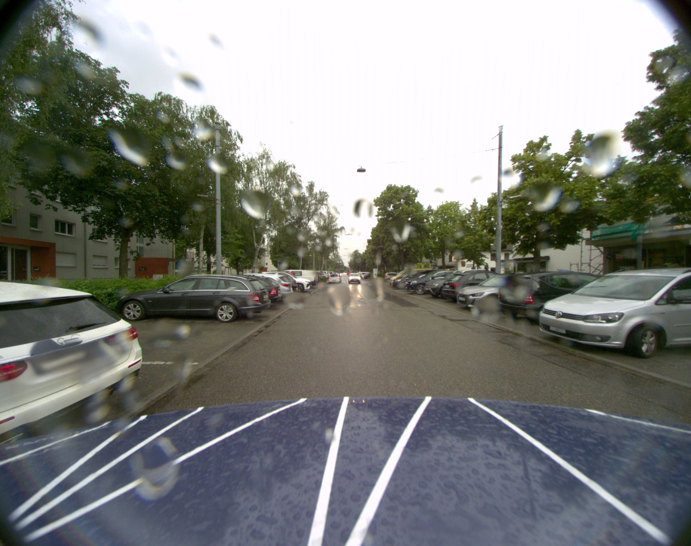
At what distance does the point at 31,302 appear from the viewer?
259 centimetres

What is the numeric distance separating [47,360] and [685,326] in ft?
29.4

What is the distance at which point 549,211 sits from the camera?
15583 millimetres

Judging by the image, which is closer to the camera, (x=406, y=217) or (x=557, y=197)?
(x=557, y=197)

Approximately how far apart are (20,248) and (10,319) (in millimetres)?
21057

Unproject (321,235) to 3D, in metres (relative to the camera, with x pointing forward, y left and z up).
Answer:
(38.74, 4.01, 6.45)

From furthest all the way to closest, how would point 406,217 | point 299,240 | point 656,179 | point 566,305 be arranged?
point 299,240
point 406,217
point 656,179
point 566,305

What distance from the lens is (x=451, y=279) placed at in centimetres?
1321

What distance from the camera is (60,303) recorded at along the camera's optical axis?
7.80 feet

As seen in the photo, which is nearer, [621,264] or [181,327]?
[181,327]

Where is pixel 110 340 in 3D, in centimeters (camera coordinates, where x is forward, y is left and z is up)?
(274, 267, -73)

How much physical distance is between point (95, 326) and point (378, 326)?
20.2 ft

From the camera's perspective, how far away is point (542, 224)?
59.8ft

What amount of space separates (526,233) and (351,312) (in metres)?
14.4

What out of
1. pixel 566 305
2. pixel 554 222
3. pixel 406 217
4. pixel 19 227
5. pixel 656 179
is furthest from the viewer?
pixel 406 217

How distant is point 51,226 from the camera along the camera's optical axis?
19.2m

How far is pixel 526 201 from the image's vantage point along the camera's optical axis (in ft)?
53.6

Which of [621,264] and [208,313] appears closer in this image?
[208,313]

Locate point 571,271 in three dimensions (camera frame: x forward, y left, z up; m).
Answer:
(20.93, -19.42, 0.34)

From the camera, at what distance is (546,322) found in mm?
5537

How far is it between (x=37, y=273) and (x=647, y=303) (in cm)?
2756

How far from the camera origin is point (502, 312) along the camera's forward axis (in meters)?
7.95

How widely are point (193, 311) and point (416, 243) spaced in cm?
2663
